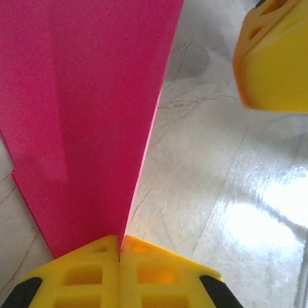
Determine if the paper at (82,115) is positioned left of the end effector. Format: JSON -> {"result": true}
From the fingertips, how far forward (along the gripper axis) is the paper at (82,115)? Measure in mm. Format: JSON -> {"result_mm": 24}
